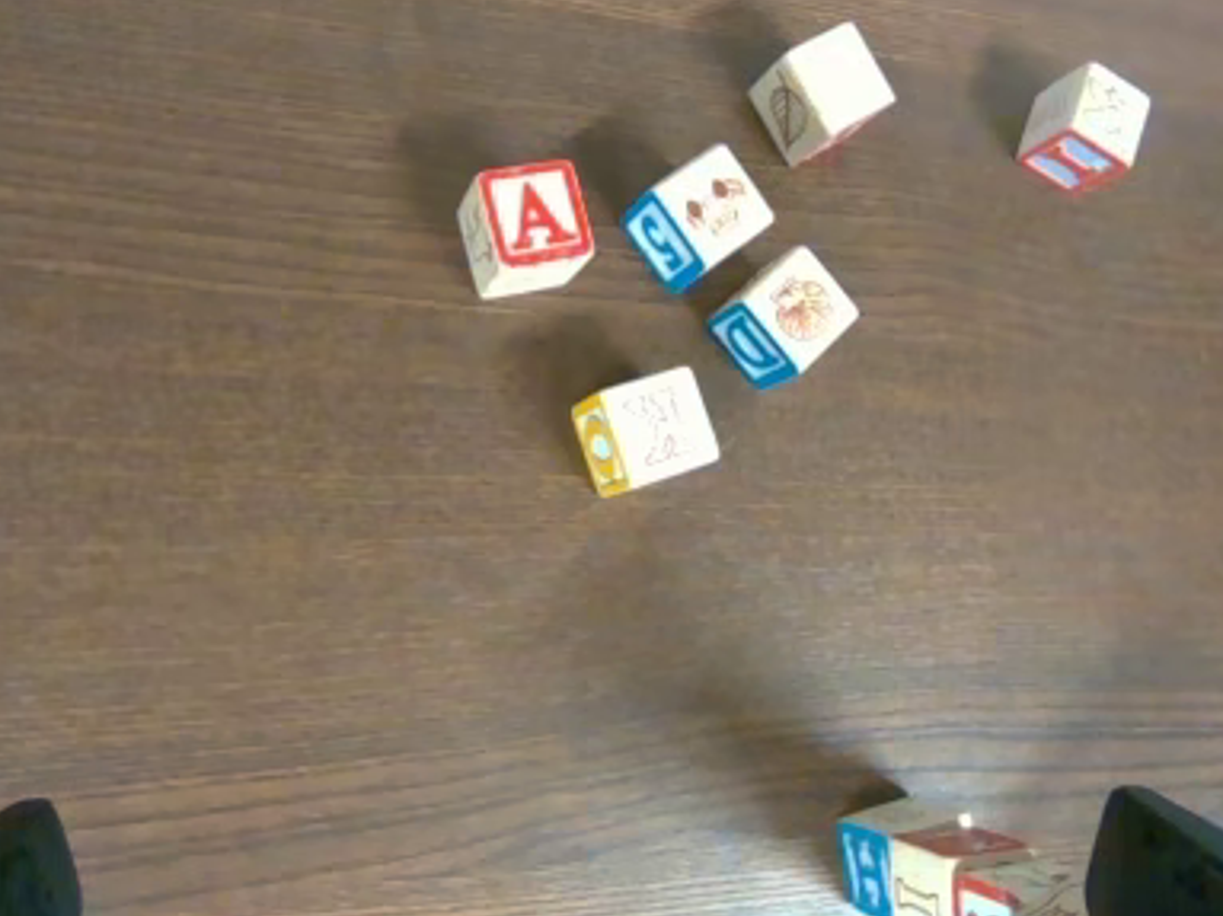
Checking: how far is the pale block @ (790,314) from my camera right now?
(1) 0.539 m
(2) 0.887 m
(3) 0.328 m
(4) 0.200 m
Answer: 3
How far does the bird cube @ (697,215) lie from the point of view of this shot?
(1) 0.114 m
(2) 0.228 m
(3) 0.323 m
(4) 0.162 m
Answer: 3
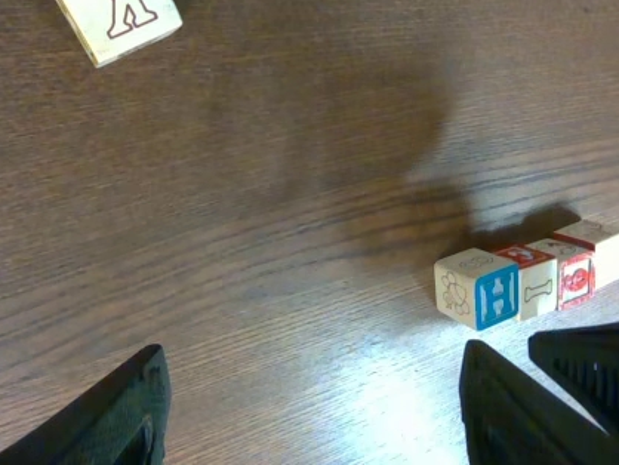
Checking: how far is the bird cube @ (476,274) from my camera right now?
(1) 0.243 m
(2) 0.659 m
(3) 0.400 m
Answer: 1
How far does the pale block @ (601,237) lie from the point of view of this shot?
(1) 0.499 m
(2) 0.281 m
Answer: 2
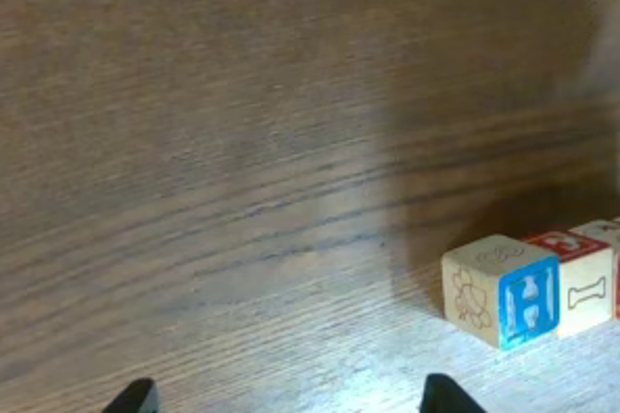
Checking: how far is the pale block @ (583,255) from my camera right now?
(1) 1.153 m
(2) 0.258 m
(3) 0.546 m
(4) 0.122 m
Answer: 2
How far does the bird cube @ (499,274) lie from the point of view of this shot?
(1) 0.241 m
(2) 0.385 m
Answer: 1
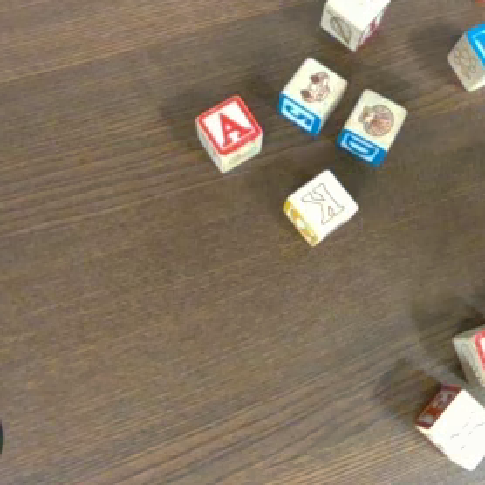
Checking: how far is the bird cube @ (358,2) from my camera right now?
(1) 0.369 m
(2) 0.688 m
(3) 0.198 m
Answer: 1
How far does the pale block @ (320,208) lie from the point of view of this shot?
(1) 0.190 m
(2) 0.109 m
(3) 0.329 m
Answer: 3
